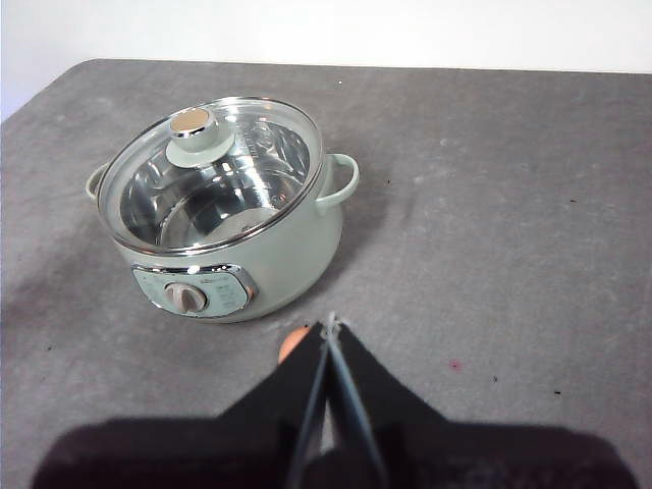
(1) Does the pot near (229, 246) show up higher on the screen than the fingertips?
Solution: yes
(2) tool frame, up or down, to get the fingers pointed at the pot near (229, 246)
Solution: down
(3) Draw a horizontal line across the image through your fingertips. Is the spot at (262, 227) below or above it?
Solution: above
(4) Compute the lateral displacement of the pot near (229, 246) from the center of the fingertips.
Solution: left by 9 cm
